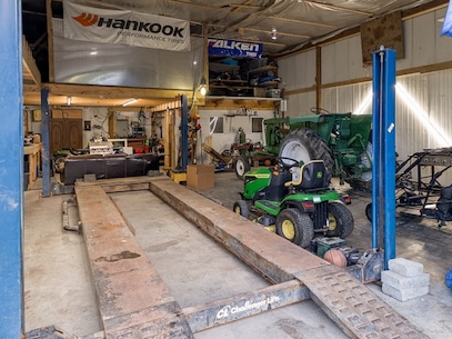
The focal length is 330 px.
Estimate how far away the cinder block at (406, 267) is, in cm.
299.0
